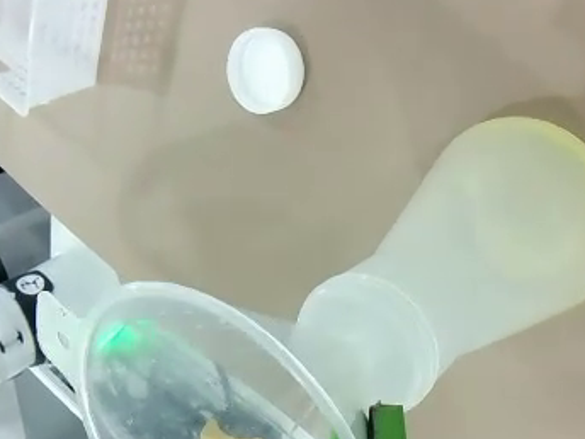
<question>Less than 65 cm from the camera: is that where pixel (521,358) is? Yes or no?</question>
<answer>Yes.</answer>
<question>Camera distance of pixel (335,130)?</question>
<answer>Pixel (335,130) is at a depth of 36.9 cm.</answer>
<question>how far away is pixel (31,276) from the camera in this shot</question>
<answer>The distance from the camera to pixel (31,276) is 75.2 cm.</answer>
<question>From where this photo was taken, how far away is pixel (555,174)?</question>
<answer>The z-distance from the camera to pixel (555,174) is 27.5 cm.</answer>
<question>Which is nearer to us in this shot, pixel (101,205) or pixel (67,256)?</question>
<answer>Depth-wise, of pixel (101,205) and pixel (67,256), the nearer is pixel (101,205).</answer>
